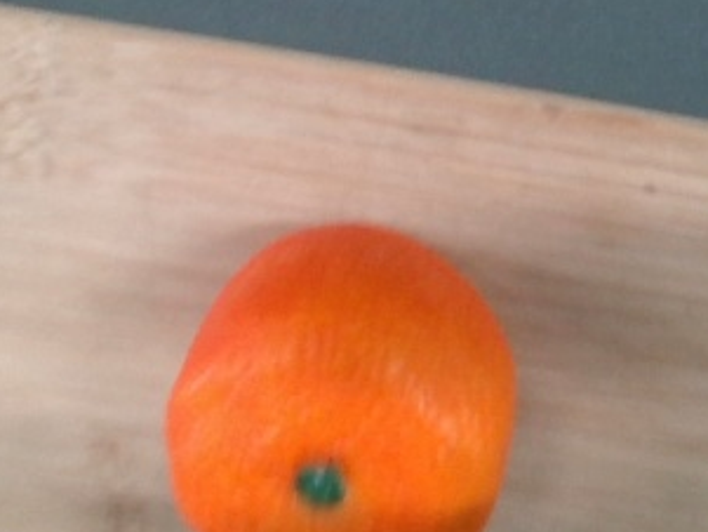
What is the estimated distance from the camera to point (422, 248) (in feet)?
0.63

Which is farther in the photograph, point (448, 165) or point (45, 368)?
point (45, 368)

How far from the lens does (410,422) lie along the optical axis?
0.15m

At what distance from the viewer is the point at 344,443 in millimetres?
156

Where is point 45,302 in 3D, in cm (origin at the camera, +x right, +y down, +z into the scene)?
(-7.1, 0.8, 21.1)

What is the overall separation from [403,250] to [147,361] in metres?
0.07

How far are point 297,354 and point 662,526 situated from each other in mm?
111

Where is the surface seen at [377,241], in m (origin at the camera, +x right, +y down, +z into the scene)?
(0.005, -0.005, 0.183)

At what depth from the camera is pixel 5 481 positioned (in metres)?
0.23

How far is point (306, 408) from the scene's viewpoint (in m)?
0.15

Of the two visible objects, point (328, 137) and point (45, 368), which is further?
point (45, 368)

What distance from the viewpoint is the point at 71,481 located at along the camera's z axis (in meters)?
0.22

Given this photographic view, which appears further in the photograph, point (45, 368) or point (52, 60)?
point (45, 368)

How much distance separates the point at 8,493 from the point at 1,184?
0.256 feet

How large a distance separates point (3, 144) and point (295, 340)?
0.293 ft

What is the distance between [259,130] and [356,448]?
0.246 feet

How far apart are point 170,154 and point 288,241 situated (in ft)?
0.11

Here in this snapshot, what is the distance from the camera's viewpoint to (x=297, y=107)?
0.19m

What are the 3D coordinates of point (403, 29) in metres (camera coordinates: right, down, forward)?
(0.011, -0.052, 0.201)

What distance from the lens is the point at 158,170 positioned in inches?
7.87

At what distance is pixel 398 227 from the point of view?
0.653 ft
